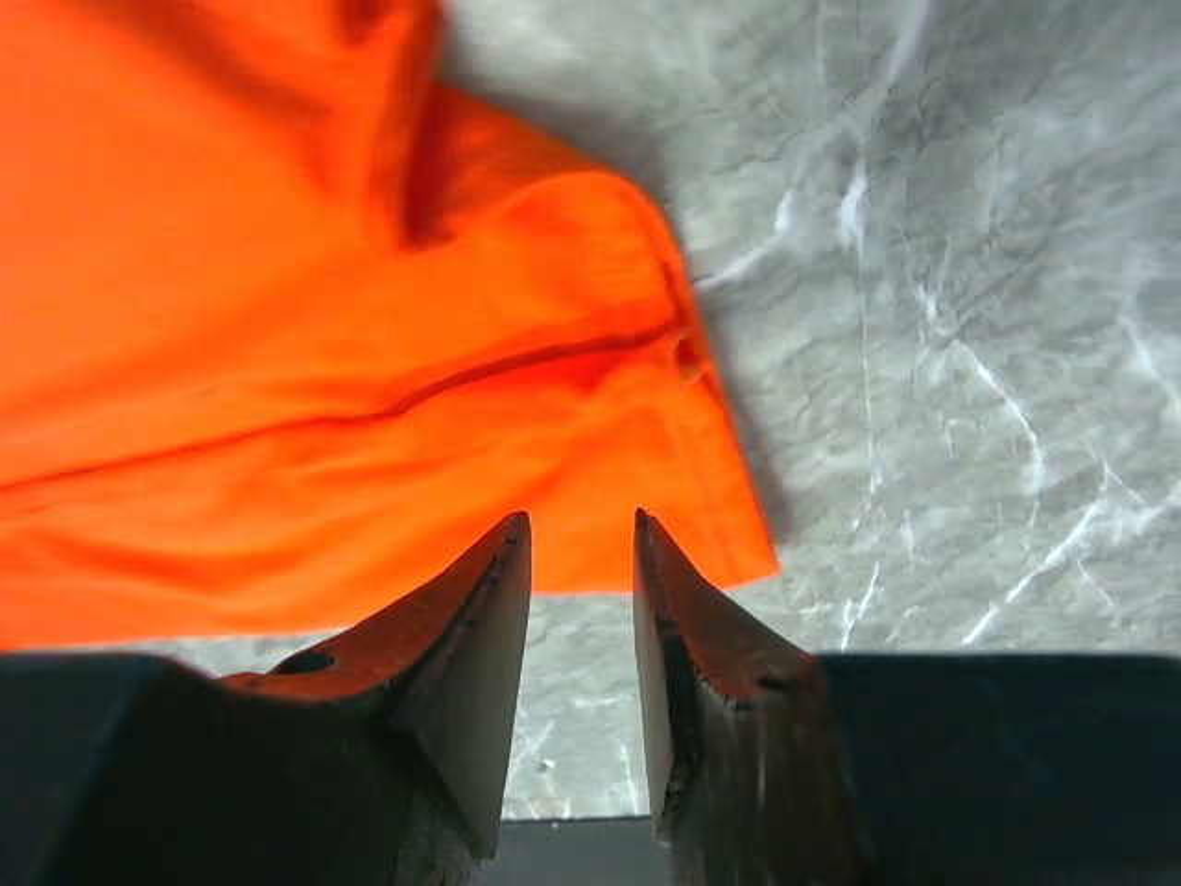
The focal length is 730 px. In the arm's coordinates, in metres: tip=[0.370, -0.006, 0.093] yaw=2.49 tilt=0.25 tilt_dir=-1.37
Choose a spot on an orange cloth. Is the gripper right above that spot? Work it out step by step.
Orange cloth: pixel (334, 318)
Going straight down, the gripper lands at: (632, 353)
Offset right in the image ~ -0.091 m
Offset up in the image ~ 0.000 m
Image right, in the arm's axes = (cos(yaw), sin(yaw)) = (cos(2.49), sin(2.49)) = (-0.795, 0.606)
Image up, in the arm's axes = (-sin(yaw), cos(yaw)) = (-0.606, -0.795)
Move = offset right * image right + offset up * image up = -0.091 * (-0.795, 0.606) + 0.000 * (-0.606, -0.795) = (0.072, -0.055) m
New position = tip + move = (0.370, -0.006) + (0.072, -0.055) = (0.442, -0.061) m
Distance to move = sqrt(0.072**2 + (-0.055)**2) = 0.091 m
Lined up (within 0.02 m)? 0.091 >= 0.02, so no
